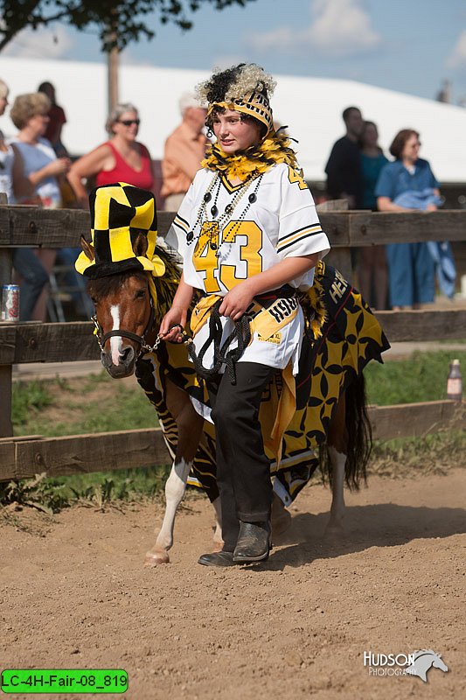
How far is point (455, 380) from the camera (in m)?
14.930
